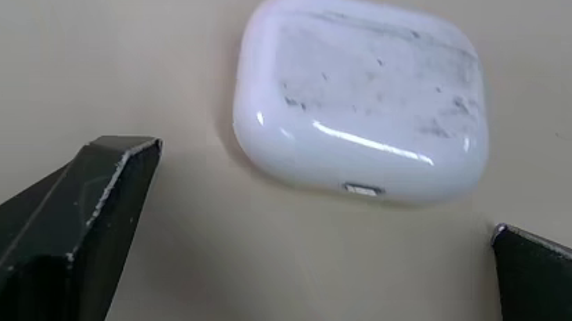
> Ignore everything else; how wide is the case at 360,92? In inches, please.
1.8in.
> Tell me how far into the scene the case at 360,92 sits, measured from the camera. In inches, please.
3.7in.
